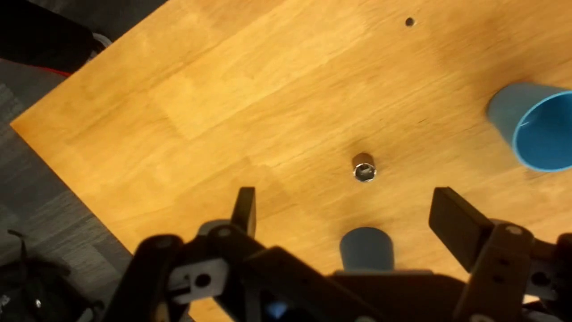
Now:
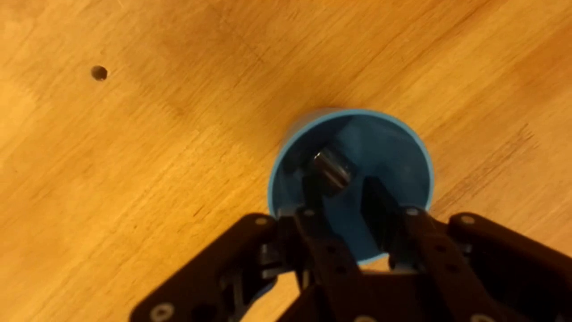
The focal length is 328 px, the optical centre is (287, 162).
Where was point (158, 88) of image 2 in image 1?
[439, 40]
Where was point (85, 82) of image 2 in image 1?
[398, 25]
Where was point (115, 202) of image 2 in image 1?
[377, 102]
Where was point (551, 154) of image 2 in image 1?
out of view
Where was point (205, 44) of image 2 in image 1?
[481, 21]
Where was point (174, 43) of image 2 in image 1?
[462, 15]
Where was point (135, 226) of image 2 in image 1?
[380, 119]
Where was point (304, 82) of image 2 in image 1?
[528, 58]
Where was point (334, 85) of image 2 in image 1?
[546, 65]
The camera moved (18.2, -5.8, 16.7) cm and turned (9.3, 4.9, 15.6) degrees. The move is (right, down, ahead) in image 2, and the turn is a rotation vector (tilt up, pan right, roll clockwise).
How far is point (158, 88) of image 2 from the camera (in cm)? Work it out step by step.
In image 1: (439, 40)
Lens distortion: small
With the camera's turn undone = (439, 40) rotated by (-9.3, -4.9, -15.6) degrees = (372, 71)
Shift in x = 372 − 158 = 214 px
Pixels from centre = 372 − 287 = 85 px
Depth = (focal length × move right − pixels from centre × move ahead) / shift = (328 × 18.2 − 85 × 16.7) / 214 = (5969.6 − 1419.5) / 214 = 4550.1 / 214 = 21.3 cm
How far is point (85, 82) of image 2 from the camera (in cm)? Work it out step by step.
In image 1: (398, 25)
Lens distortion: small
With the camera's turn undone = (398, 25) rotated by (-9.3, -4.9, -15.6) degrees = (332, 67)
Shift in x = 332 − 85 = 247 px
Pixels from centre = 332 − 287 = 45 px
Depth = (focal length × move right − pixels from centre × move ahead) / shift = (328 × 18.2 − 45 × 16.7) / 247 = (5969.6 − 751.5) / 247 = 5218.1 / 247 = 21.1 cm
